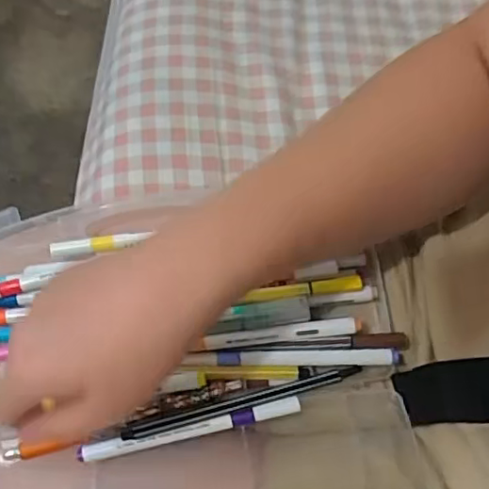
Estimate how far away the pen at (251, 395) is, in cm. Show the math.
Opposite edges: (119, 430), (361, 367)
Real size across the view: about 14.7 cm
Size in pixels = sqrt((361 - 119)^2 + (430 - 367)^2) = 250 px
Focal length: about 590 px
Distance = focal length * real size / size in pixels = 590 * 14.7 / 250 = 34.7 cm
